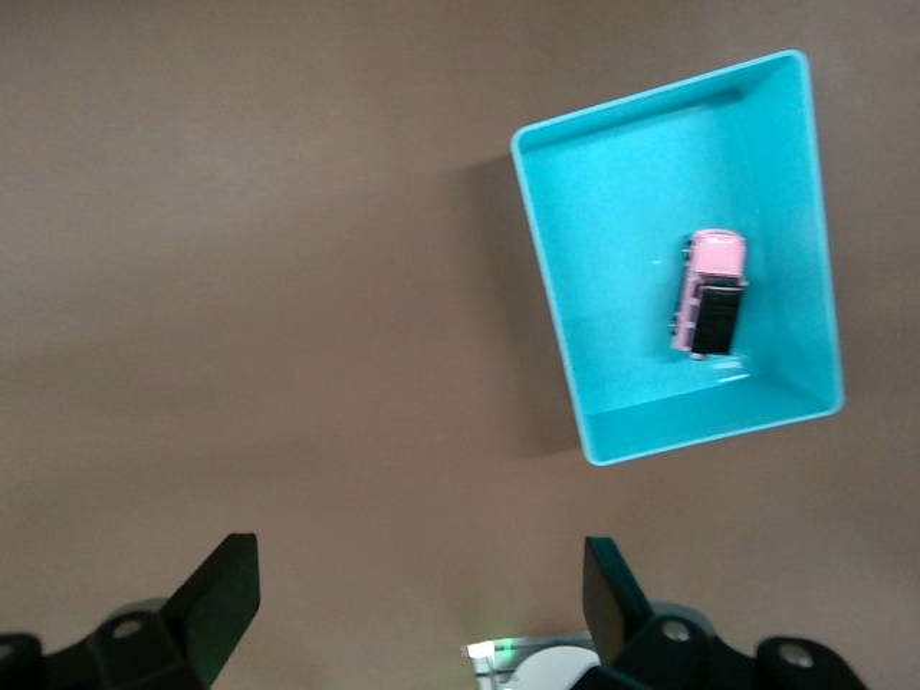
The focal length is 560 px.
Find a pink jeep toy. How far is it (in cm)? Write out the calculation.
Pixel: (713, 286)
Endpoints: (699, 358), (722, 229)
Apparent span = sqrt((722 - 699)**2 + (358 - 229)**2) = 131 px
Physical span ~ 12.9 cm
Distance = focal length * physical span / apparent span = 560 * 12.9 / 131 = 55.1 cm
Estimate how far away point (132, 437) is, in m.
0.660
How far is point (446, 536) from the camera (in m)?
0.673
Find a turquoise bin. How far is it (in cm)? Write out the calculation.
Pixel: (713, 150)
Endpoints: (547, 295), (825, 228)
Apparent span = sqrt((825 - 547)**2 + (295 - 228)**2) = 286 px
Physical span ~ 25.5 cm
Distance = focal length * physical span / apparent span = 560 * 25.5 / 286 = 49.9 cm
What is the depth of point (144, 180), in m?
0.582
